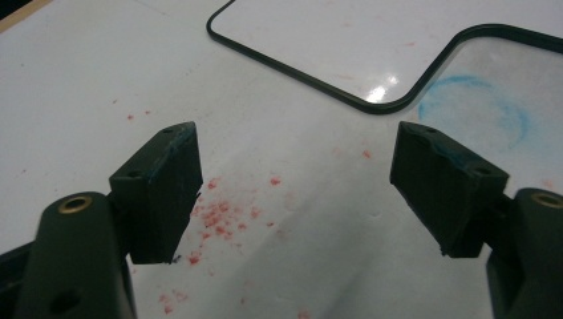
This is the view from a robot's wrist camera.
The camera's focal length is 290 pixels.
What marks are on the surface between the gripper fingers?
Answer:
Scattered red specks
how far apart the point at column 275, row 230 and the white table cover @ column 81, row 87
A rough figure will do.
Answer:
In the real scene, the point at column 275, row 230 and the white table cover @ column 81, row 87 are separated by 19 cm, point to point.
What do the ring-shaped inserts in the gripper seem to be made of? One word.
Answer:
Brass
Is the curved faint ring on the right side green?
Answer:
No, the faint ring on the right is blue.
